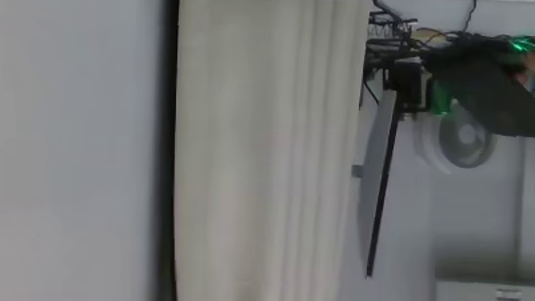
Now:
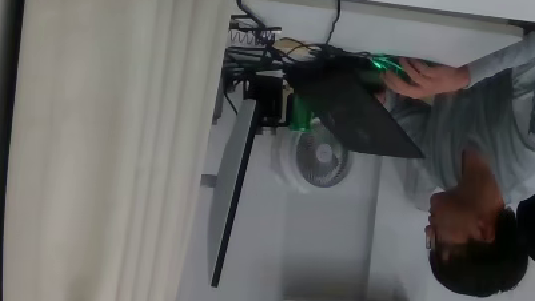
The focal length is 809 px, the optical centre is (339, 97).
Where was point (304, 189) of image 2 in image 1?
[449, 171]
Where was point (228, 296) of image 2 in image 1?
[382, 278]
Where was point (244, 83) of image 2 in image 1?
[383, 71]
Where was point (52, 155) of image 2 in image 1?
[213, 170]
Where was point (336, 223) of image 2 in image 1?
[484, 203]
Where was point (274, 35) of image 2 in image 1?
[410, 26]
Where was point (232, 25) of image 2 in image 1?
[369, 21]
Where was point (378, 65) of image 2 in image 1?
[518, 48]
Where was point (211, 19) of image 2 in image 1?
[350, 24]
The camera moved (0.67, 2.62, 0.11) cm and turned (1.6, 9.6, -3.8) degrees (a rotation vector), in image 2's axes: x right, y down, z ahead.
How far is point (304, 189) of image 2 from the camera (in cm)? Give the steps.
Same point in image 1: (449, 171)
Lens distortion: small
Without the rotation = (449, 171) rotated by (-1.6, -9.6, 3.8) degrees = (307, 196)
Disparity in y = 196 - 189 = 7 px, too small to triangulate
Depth by eye: about 306.4 cm
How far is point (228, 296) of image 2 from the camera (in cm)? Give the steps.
Same point in image 1: (382, 278)
Lens distortion: small
Without the rotation = (382, 278) rotated by (-1.6, -9.6, 3.8) degrees = (233, 301)
Disparity in x = 233 - 228 = 5 px, too small to triangulate
Depth by eye: about 314.5 cm
